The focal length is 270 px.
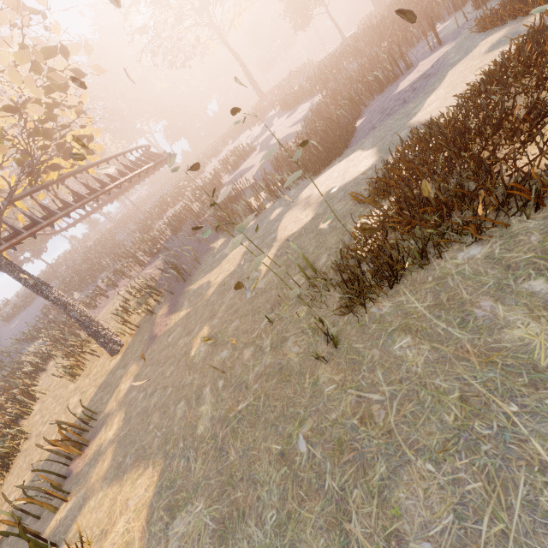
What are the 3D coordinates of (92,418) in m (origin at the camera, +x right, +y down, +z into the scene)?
(-6.49, 5.15, 9.77)

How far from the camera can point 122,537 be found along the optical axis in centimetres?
437

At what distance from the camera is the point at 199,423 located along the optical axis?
16.6 feet

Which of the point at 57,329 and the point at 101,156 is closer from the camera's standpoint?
the point at 57,329

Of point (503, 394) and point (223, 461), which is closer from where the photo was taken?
point (503, 394)

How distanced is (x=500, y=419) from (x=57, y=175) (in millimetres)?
19401

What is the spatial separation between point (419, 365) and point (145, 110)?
271 ft

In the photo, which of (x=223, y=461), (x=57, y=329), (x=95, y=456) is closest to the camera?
(x=223, y=461)

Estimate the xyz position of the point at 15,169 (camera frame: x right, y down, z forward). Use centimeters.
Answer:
(-4007, -1615, 4253)

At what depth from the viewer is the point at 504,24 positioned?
812 cm

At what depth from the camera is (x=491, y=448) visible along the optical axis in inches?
84.5

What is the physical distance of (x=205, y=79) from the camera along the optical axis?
7731 centimetres

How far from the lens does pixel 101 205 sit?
101 feet

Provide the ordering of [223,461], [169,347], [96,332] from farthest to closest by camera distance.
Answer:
[96,332], [169,347], [223,461]

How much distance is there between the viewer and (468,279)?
124 inches

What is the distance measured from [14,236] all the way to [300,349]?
605 inches

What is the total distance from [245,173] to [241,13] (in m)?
30.1

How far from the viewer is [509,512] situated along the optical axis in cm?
190

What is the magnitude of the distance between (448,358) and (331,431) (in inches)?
59.6

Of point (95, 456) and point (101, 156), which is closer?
point (95, 456)

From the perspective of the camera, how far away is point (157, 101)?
61.4 metres

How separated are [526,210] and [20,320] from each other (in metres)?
52.4

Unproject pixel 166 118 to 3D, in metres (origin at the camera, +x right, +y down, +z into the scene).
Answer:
(-24.93, -36.05, 63.56)
